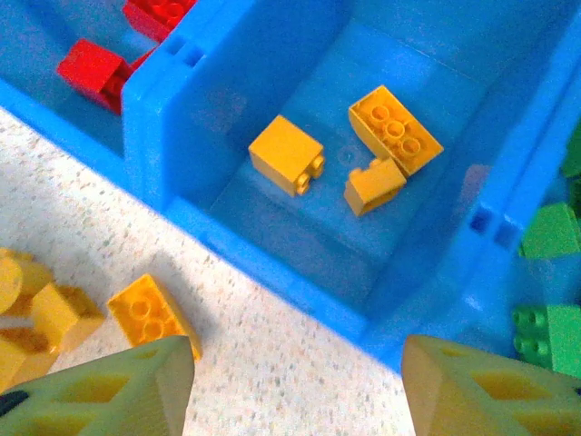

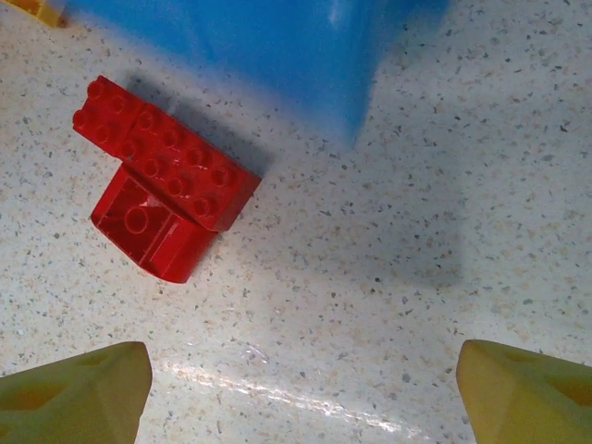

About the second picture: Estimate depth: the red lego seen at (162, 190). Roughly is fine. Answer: The camera is separated from the red lego seen at (162, 190) by 7 in.
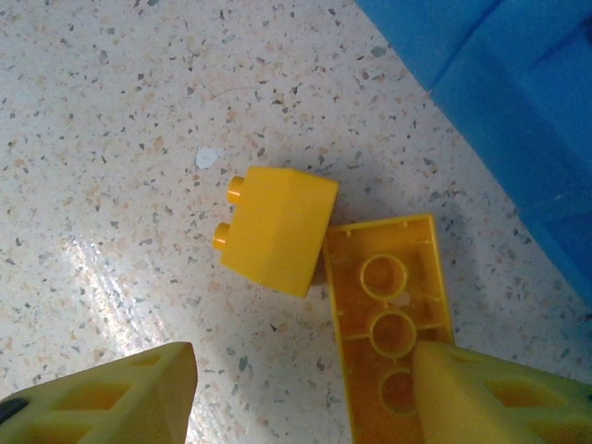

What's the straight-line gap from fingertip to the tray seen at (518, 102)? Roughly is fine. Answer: From the end effector fingertips to the tray seen at (518, 102) it is 3 in.
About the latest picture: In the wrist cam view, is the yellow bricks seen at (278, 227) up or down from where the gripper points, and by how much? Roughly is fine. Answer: In the end effector frame, the vertical misalignment between the approach axis and the yellow bricks seen at (278, 227) is 1 in up.
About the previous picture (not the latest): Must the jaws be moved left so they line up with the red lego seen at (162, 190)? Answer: yes
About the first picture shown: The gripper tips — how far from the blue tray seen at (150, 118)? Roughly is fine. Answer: The gap from the gripper tips to the blue tray seen at (150, 118) is around 5 in.
